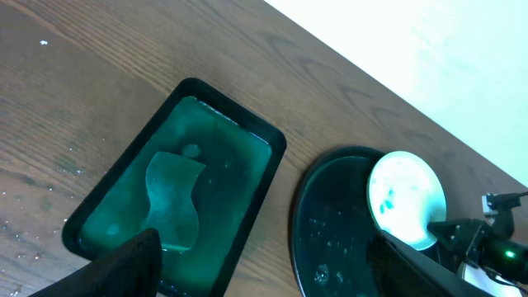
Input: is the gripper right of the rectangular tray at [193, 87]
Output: yes
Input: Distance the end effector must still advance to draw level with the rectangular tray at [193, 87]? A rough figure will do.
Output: approx. 14in
